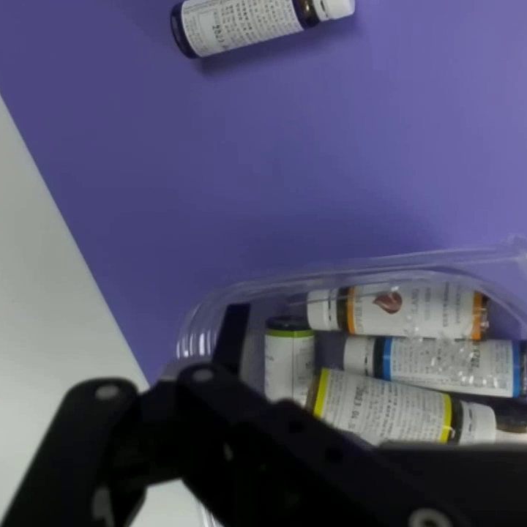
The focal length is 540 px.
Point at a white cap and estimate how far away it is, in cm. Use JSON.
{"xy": [323, 319], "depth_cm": 24.1}
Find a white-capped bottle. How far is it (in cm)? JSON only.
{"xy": [385, 410], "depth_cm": 23.0}
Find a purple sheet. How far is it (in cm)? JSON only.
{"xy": [398, 132], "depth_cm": 24.1}
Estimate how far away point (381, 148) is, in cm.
24.5
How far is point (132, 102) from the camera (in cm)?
27.8
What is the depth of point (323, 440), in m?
0.088
